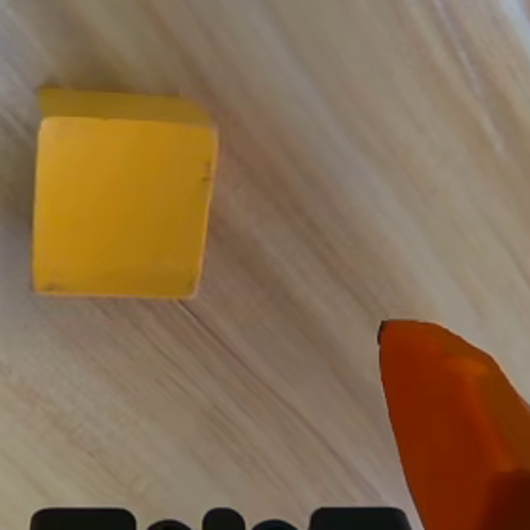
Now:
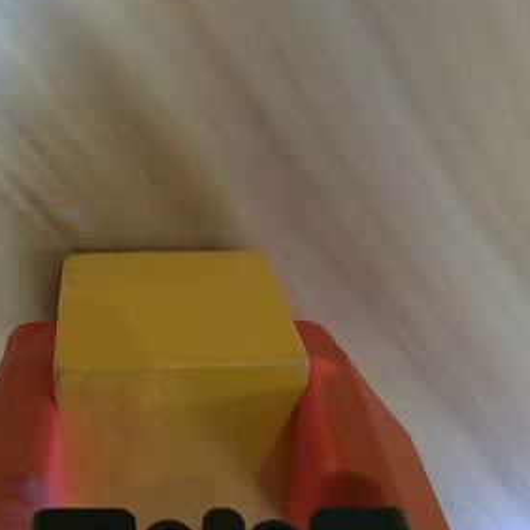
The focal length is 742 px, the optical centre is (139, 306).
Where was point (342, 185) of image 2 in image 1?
[251, 113]
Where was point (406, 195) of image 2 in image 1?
[298, 120]
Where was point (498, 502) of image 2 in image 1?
hidden
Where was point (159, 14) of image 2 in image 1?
out of view
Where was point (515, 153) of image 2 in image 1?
[372, 86]
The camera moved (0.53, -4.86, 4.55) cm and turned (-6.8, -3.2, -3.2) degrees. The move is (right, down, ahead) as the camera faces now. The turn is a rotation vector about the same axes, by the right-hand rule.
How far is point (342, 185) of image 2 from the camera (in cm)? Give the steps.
Match in image 1: (251, 113)
Lens distortion: small
Without the rotation = (251, 113) rotated by (6.8, 3.2, 3.2) degrees = (313, 21)
Shift in y = 21 - 185 = -164 px
Pixels from centre = 21 - 306 = -285 px
Depth = (focal length * move down - pixels from centre * move ahead) / shift = (742 * (-4.86) - (-285) * 4.55) / (-164) = (-3606.12 - (-1296.75)) / (-164) = -2309.37 / (-164) = 14.1 cm
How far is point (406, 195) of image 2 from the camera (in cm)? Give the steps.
Match in image 1: (298, 120)
Lens distortion: small
Without the rotation = (298, 120) rotated by (6.8, 3.2, 3.2) degrees = (362, 31)
Shift in y = 31 - 195 = -164 px
Pixels from centre = 31 - 306 = -275 px
Depth = (focal length * move down - pixels from centre * move ahead) / shift = (742 * (-4.86) - (-275) * 4.55) / (-164) = (-3606.12 - (-1251.25)) / (-164) = -2354.87 / (-164) = 14.4 cm
